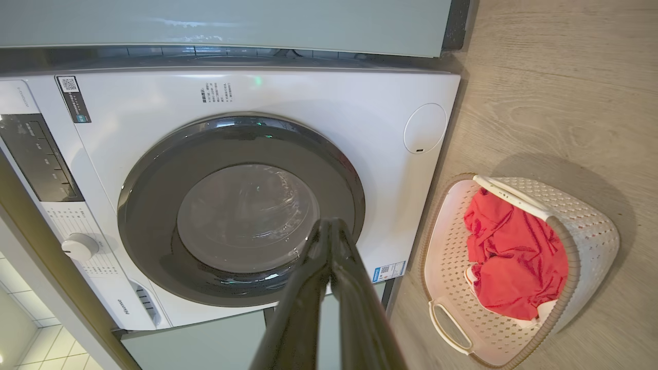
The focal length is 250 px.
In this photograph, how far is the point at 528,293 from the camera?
0.383 m

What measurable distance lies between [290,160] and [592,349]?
562 mm

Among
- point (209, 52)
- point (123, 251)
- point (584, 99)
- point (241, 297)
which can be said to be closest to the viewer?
point (584, 99)

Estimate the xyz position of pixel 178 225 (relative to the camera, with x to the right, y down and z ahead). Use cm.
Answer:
(-30.4, 8.7, 51.6)

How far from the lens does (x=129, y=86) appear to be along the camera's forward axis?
14.83 inches

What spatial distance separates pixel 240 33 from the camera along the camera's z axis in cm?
39.4

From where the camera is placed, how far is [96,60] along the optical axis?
0.394 m

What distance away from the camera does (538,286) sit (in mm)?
370

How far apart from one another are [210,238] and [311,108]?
36.6 cm

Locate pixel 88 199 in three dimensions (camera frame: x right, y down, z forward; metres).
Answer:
(-0.418, 0.029, 0.430)

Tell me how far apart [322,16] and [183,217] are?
0.459 meters

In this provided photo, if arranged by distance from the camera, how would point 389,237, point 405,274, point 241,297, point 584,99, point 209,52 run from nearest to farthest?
1. point 584,99
2. point 209,52
3. point 241,297
4. point 389,237
5. point 405,274

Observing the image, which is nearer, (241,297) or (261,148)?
(261,148)

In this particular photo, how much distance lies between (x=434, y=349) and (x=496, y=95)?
0.707 m

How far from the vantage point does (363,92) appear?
18.83 inches

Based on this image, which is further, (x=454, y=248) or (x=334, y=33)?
(x=454, y=248)

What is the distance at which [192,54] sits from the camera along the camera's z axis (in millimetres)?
428

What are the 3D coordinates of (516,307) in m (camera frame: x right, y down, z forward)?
(0.311, 0.204, 0.402)

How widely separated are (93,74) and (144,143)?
0.382 ft

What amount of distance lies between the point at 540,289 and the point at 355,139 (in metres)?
0.393

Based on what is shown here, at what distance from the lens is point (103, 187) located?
1.401 feet

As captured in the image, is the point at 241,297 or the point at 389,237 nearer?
the point at 241,297

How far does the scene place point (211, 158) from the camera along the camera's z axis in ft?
1.428
